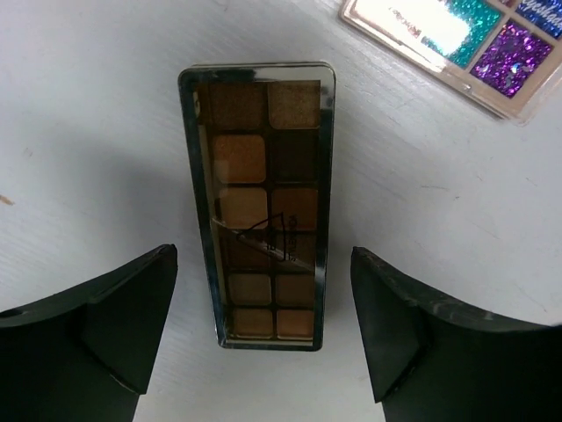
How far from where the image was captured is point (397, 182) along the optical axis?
0.13 meters

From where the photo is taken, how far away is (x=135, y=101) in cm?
12.6

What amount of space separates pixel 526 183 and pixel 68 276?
0.21m

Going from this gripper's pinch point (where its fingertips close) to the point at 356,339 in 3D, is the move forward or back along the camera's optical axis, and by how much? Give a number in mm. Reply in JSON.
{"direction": "forward", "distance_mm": 27}

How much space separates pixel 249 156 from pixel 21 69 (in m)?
0.09

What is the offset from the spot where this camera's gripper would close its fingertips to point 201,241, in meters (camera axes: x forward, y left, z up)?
(0.004, 0.027, 0.005)

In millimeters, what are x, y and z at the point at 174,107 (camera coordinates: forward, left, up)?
(127, 37, 39)

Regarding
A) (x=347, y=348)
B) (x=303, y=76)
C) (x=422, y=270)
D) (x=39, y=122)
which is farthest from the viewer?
(x=347, y=348)

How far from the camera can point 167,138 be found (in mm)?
132

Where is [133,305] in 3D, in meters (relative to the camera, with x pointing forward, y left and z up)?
(0.105, 0.043, -0.028)

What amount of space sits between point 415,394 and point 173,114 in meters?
0.12

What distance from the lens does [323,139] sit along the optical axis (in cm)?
12.2

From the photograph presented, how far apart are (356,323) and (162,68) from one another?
0.467 feet

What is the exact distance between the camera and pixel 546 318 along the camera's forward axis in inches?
6.35

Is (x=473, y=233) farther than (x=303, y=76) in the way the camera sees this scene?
Yes

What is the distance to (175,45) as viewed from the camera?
0.12 m

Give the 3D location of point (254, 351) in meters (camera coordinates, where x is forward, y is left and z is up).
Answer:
(0.186, 0.011, -0.074)

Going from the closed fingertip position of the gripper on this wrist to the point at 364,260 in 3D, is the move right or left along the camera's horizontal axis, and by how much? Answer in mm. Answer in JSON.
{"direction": "right", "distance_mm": 38}

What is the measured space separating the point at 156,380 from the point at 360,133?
0.595 ft

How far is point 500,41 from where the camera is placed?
0.11m

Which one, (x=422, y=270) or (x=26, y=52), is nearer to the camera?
(x=26, y=52)

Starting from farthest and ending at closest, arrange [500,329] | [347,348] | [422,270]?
[347,348] → [422,270] → [500,329]

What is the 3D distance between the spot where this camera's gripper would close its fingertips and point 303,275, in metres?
0.02

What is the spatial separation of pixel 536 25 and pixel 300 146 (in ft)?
0.26

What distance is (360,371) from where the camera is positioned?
0.19 m

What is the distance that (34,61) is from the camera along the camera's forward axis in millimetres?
122

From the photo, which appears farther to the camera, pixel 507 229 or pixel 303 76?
pixel 507 229
